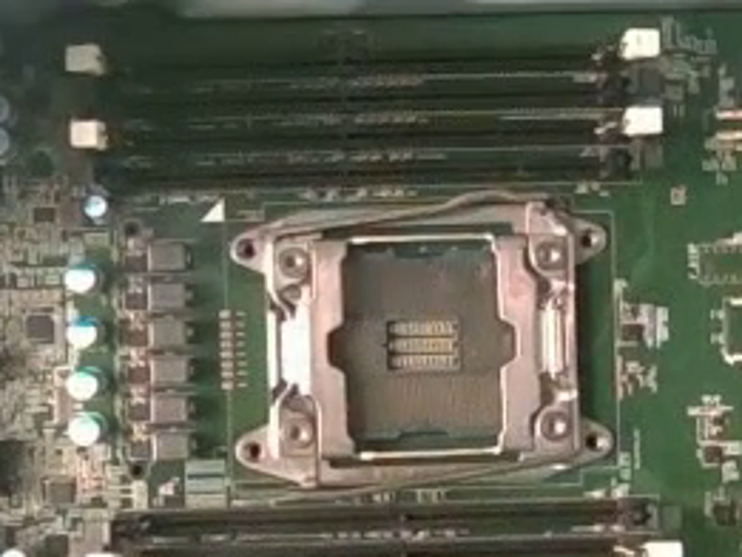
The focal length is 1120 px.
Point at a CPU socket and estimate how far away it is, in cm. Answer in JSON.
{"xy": [425, 356], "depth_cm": 31.1}
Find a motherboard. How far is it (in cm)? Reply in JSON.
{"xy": [348, 368], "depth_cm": 31.0}
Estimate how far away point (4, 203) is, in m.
0.313
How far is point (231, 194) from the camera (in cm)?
31.3
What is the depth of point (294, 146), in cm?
31.2
